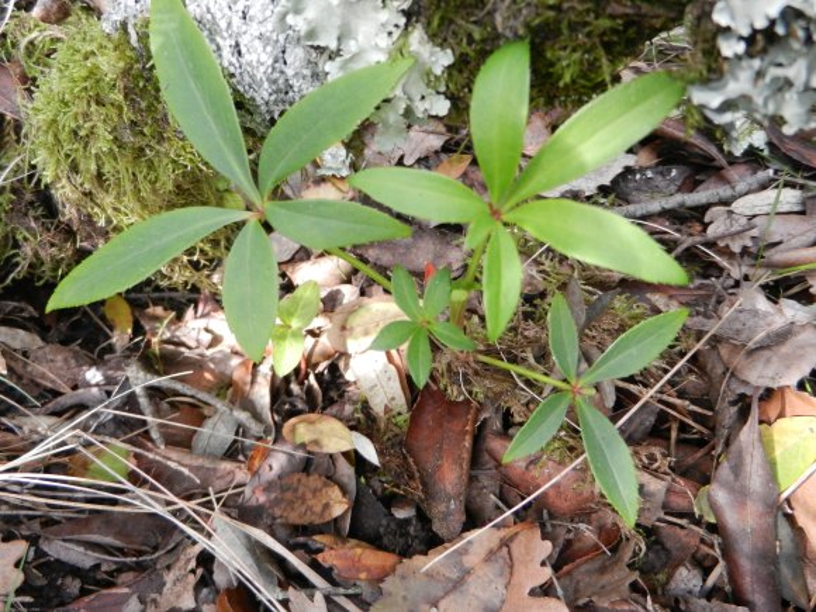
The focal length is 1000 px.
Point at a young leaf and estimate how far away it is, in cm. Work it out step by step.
Position in the image: (138, 253)
Opposite edges: (45, 307), (246, 211)
Apparent size = √((246 − 45)² + (307 − 211)²) = 223 px
Real size ≈ 6.8 cm
Distance from the camera = focal length × real size / apparent size = 1000 × 6.8 / 223 = 30.5 cm
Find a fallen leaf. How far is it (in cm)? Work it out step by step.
Position in the image: (747, 517)
Opposite edges: (753, 401), (759, 609)
Apparent size = √((759 − 753)² + (609 − 401)²) = 208 px
Real size ≈ 7.8 cm
Distance from the camera = focal length × real size / apparent size = 1000 × 7.8 / 208 = 37.5 cm
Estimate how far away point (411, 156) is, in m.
0.434
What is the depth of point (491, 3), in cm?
28.8
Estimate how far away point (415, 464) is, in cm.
39.2
